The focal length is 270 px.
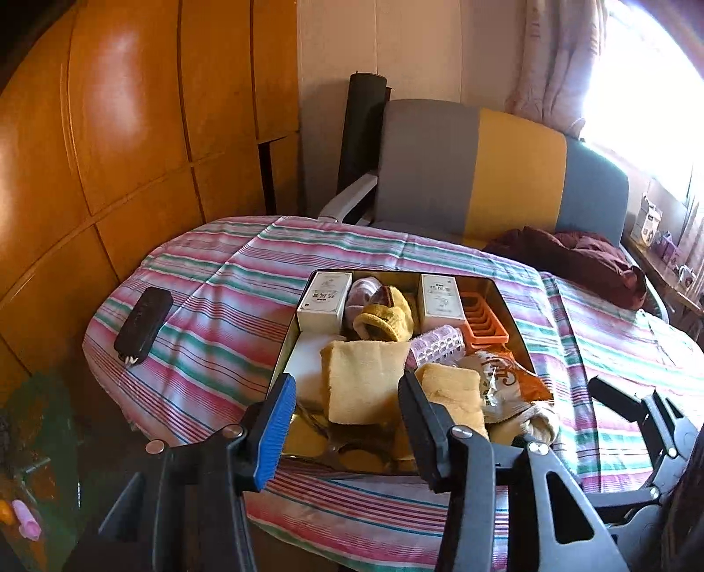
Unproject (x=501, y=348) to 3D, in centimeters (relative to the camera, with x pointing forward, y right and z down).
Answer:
(26.5, 17.5, 4.6)

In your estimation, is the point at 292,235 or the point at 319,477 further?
the point at 292,235

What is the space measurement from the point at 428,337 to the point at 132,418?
0.362 m

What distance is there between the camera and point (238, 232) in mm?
584

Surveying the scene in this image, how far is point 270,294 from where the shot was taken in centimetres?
41.7

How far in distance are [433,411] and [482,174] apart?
1013 mm

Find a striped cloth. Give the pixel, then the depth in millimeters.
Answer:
(247, 281), 439 millimeters

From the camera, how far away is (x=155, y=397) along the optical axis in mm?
260

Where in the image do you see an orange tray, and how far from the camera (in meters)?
(484, 323), 0.315 meters

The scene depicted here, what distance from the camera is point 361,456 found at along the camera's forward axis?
22.9cm

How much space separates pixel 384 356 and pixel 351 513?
5.86 inches

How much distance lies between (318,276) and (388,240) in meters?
0.251

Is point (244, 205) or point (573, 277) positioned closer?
point (573, 277)

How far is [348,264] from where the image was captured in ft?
1.592

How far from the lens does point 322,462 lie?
21.6 cm

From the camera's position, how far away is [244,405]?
26.9 cm

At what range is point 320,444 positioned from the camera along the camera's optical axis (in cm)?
24.3

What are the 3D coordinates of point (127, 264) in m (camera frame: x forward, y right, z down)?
(0.569, -0.612, -0.120)

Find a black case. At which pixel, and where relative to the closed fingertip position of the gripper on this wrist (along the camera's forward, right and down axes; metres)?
(143, 318), offset (0.217, -0.326, -0.016)

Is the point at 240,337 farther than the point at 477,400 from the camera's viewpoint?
Yes
